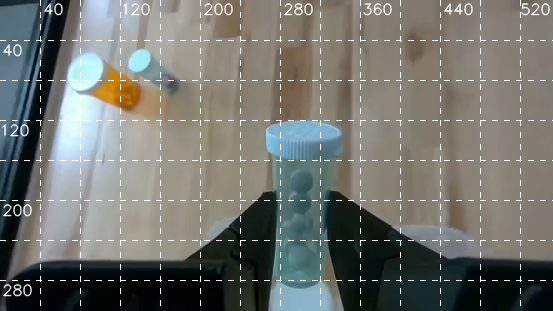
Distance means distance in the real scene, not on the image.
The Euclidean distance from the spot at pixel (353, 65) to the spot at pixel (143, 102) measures 264 mm.
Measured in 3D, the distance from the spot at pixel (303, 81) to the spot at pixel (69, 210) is 333 mm.
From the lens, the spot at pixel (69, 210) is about 351 mm away.
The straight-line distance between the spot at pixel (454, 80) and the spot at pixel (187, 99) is 300 mm.
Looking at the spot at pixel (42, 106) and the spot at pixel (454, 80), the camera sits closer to the spot at pixel (454, 80).
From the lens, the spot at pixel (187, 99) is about 347 mm away.
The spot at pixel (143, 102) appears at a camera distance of 359 mm.
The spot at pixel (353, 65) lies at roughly 312 mm from the camera.
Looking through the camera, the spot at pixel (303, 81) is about 320 mm away.
